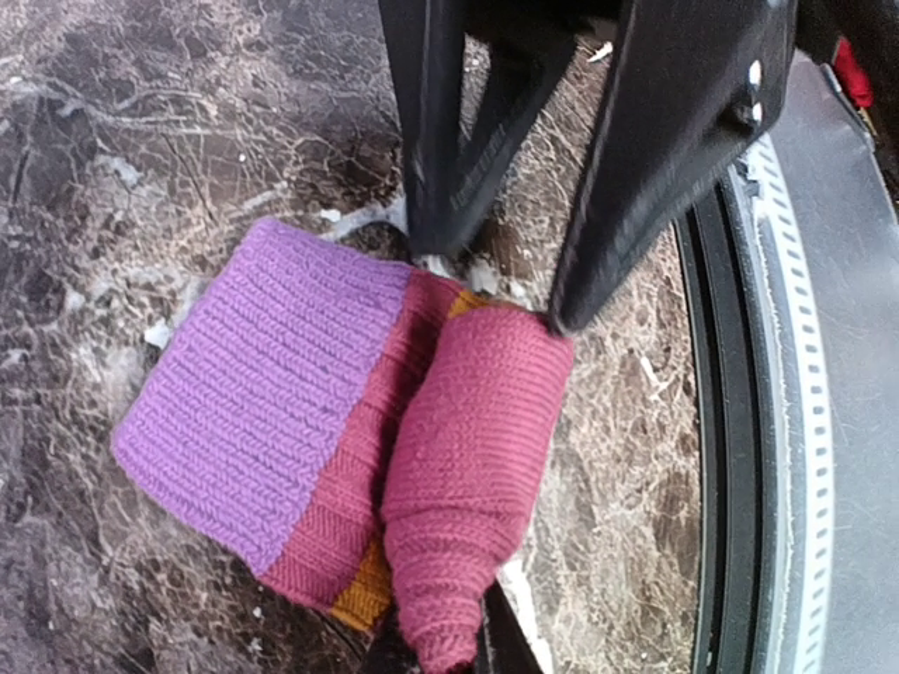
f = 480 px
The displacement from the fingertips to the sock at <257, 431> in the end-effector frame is 3.7 cm left, 3.1 cm up and 1.2 cm forward.
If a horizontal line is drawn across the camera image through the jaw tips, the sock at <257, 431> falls above it.
